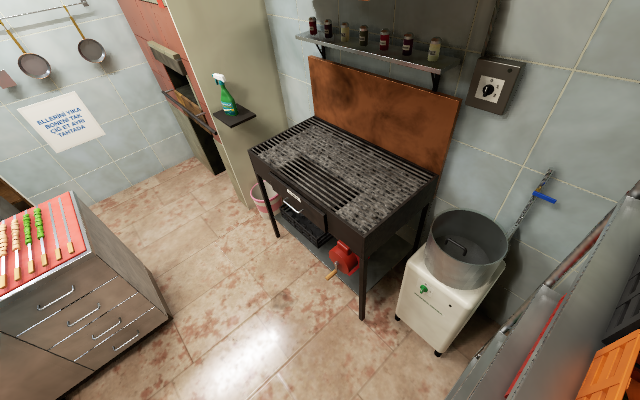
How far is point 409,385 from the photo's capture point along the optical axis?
156.2 cm

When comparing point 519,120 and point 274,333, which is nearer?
point 519,120

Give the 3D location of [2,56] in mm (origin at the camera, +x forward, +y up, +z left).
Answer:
(2061, 1062, 2349)

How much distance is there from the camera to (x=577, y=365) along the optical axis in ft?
1.405

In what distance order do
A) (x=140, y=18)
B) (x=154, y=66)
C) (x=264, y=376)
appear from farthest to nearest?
(x=154, y=66) > (x=140, y=18) > (x=264, y=376)

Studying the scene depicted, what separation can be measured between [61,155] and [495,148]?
11.246 ft

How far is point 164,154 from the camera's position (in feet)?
10.419

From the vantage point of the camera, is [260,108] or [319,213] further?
[260,108]

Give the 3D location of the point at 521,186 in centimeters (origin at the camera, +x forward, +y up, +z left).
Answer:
(118.4, 5.7, -85.6)

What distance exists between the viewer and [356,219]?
128.4 cm

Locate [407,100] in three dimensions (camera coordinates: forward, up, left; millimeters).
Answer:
(1352, 483, -425)

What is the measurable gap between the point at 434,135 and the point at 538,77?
0.450 metres

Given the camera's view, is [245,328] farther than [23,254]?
Yes

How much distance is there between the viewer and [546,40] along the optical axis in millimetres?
882

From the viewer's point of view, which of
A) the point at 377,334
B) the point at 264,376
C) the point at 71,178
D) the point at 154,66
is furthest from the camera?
the point at 71,178

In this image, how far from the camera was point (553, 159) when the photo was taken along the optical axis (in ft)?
3.413

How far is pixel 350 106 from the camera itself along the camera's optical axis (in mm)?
1680

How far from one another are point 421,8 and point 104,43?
2.658 meters

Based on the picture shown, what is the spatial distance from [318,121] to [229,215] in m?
1.297

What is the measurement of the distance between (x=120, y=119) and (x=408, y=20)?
9.203ft

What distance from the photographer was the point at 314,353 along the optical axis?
1724mm

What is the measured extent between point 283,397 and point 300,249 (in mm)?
1007

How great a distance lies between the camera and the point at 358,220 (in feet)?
4.188
